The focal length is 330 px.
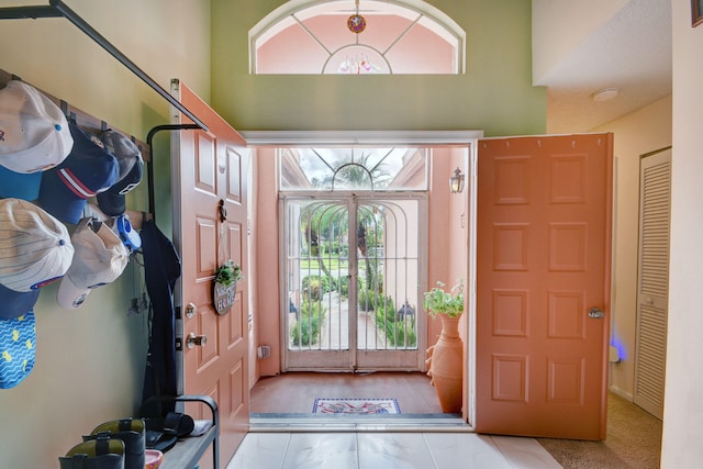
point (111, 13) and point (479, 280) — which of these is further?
point (479, 280)

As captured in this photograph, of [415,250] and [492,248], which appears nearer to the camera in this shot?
[492,248]

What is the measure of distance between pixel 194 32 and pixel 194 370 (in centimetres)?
202

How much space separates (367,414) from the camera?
265 centimetres

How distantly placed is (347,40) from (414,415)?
116 inches

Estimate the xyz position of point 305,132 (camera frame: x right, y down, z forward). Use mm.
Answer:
(-324, -726, 2365)

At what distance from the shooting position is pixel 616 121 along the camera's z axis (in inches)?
118

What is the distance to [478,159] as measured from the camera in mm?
2301

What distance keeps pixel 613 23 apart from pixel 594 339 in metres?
1.88

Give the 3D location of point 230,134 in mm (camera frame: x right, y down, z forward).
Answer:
(-758, -624, 2078)

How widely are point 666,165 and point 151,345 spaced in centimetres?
357

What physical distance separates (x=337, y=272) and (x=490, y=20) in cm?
264

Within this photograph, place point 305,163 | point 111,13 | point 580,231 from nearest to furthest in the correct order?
point 111,13
point 580,231
point 305,163

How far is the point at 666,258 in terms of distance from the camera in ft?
8.22

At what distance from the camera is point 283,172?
366cm

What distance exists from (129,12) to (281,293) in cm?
269

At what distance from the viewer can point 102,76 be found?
1310mm

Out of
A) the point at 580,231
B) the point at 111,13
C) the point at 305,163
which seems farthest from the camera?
the point at 305,163

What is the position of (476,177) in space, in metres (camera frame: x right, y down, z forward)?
(0.87, -0.40, 2.32)

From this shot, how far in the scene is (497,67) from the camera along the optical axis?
7.79 ft

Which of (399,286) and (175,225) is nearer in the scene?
(175,225)

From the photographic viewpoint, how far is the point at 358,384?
330 centimetres

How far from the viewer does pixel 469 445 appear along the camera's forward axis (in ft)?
7.27
